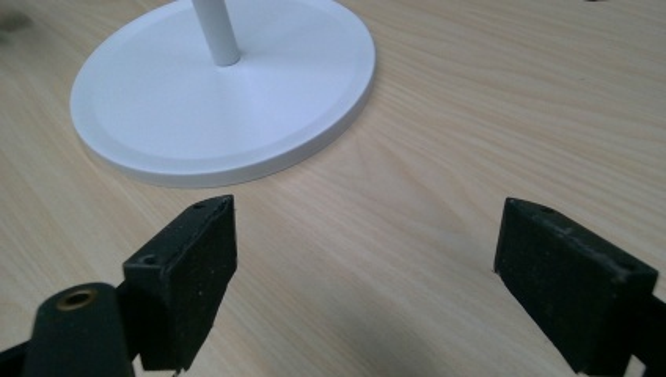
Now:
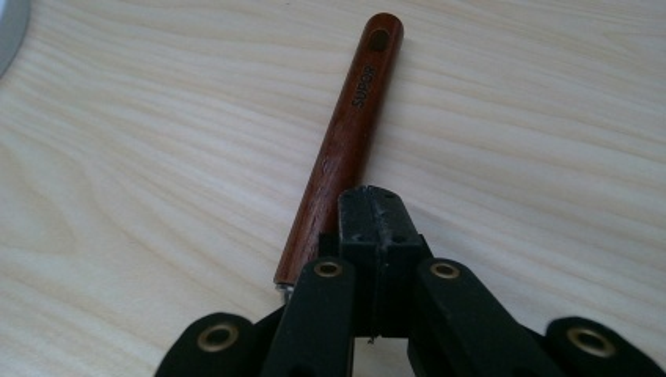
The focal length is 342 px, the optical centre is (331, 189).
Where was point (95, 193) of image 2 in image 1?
[468, 194]
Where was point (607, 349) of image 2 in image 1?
on the gripper
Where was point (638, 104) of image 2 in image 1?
out of view
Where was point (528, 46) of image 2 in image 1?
out of view
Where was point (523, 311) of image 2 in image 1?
out of view
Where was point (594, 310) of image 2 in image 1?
out of view
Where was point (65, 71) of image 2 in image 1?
[415, 102]
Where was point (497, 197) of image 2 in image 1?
out of view
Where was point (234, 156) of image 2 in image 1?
[575, 187]
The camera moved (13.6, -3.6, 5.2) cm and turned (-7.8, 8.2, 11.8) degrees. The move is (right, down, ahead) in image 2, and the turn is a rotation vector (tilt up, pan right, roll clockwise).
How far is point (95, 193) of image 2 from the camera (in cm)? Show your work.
Match in image 1: (468, 194)
Lens distortion: small
With the camera's turn undone = (468, 194) rotated by (7.8, -8.2, -11.8) degrees = (409, 126)
Disparity in x = 409 - 95 = 314 px
Pixels from centre = 409 - 331 = 78 px
Depth = (focal length × move right - pixels from centre × move ahead) / disparity = (342 × 13.6 - 78 × 5.2) / 314 = (4651.2 - 405.6) / 314 = 4245.6 / 314 = 13.5 cm
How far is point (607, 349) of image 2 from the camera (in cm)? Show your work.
Match in image 1: it moves with the camera, so can't triangulate
Depth ≈ 5.3 cm
